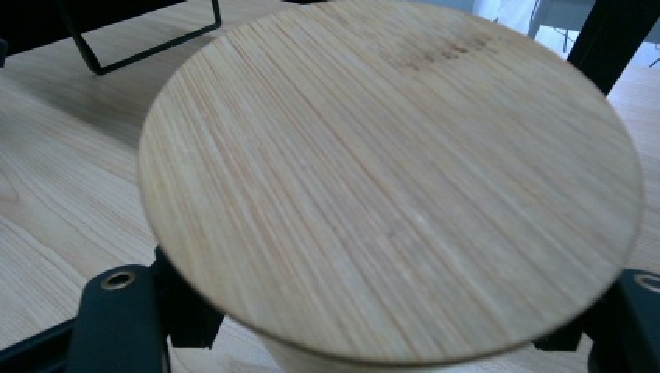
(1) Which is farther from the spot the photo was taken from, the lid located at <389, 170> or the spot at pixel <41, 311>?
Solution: spot at pixel <41, 311>
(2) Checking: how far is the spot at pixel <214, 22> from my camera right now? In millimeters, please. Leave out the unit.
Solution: 499
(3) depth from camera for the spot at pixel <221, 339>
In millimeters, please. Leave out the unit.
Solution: 163
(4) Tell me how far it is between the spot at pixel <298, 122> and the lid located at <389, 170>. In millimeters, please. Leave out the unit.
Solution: 24
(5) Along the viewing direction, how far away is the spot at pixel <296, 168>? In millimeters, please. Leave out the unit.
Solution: 69
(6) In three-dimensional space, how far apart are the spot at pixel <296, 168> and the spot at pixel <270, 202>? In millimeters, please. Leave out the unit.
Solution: 9
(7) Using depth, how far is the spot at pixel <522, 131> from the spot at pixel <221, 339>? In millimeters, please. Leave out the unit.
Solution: 155
